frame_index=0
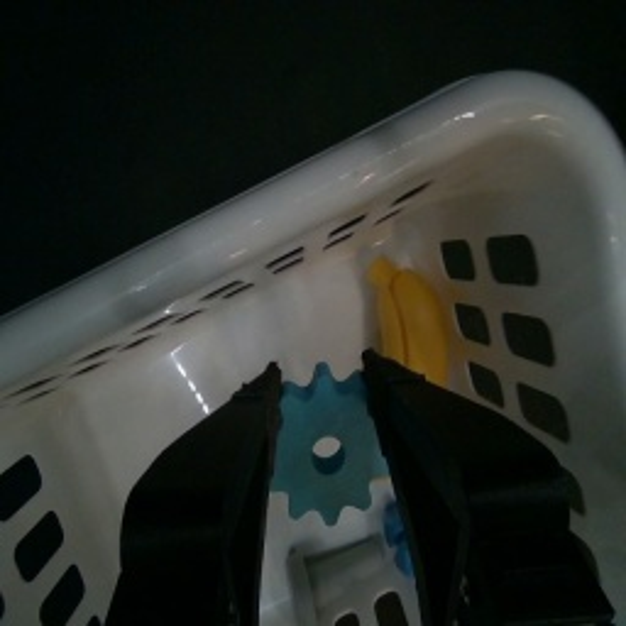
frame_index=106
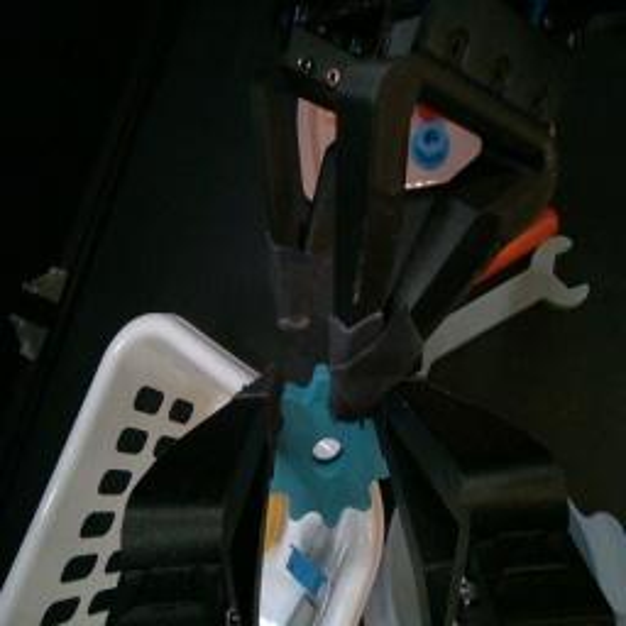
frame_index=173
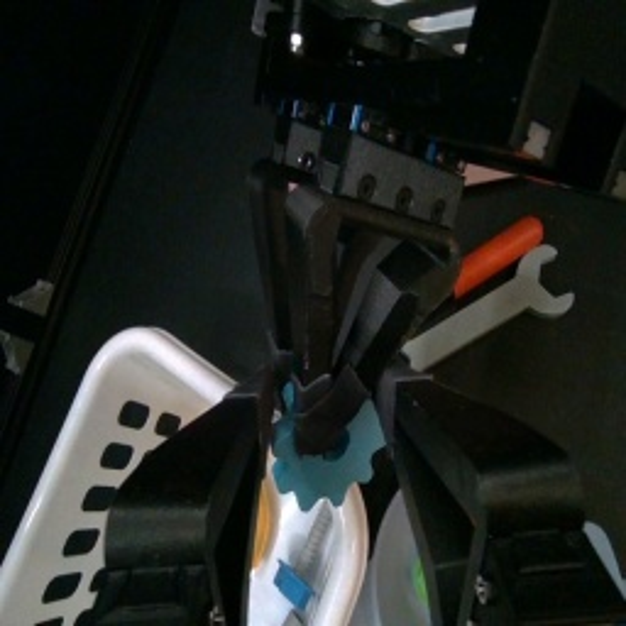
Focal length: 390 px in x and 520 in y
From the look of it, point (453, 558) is 10.1 cm from the camera.
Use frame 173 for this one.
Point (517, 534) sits 7.1 cm from the camera.
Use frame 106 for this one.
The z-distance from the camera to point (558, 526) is 7.1 cm.
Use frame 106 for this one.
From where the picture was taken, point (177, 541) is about 6.9 cm away.
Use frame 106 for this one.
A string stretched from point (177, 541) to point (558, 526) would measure 7.1 cm.
